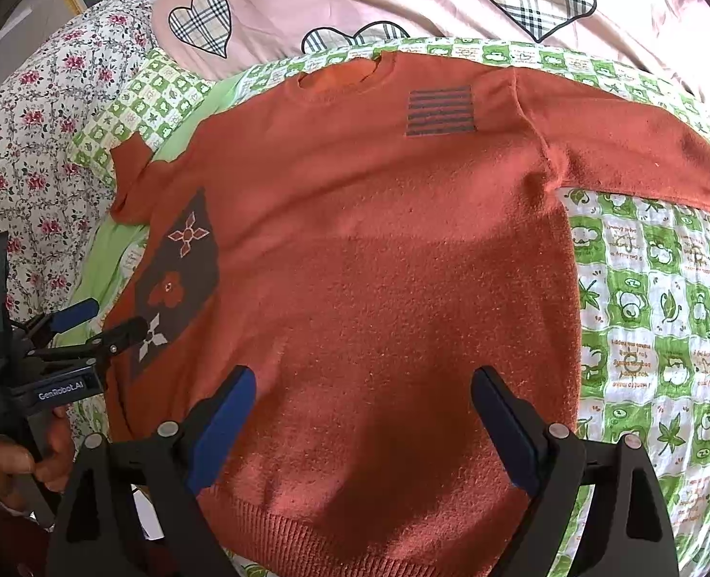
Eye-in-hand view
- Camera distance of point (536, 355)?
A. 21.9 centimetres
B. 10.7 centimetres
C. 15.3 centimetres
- C. 15.3 centimetres
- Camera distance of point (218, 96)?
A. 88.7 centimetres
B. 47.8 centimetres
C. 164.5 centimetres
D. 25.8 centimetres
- B. 47.8 centimetres
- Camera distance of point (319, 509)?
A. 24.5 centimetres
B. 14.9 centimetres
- B. 14.9 centimetres
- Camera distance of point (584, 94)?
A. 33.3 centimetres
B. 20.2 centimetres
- B. 20.2 centimetres
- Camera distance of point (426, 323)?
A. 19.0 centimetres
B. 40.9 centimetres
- A. 19.0 centimetres
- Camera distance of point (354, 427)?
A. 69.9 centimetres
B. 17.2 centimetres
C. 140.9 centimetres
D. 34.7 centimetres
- B. 17.2 centimetres
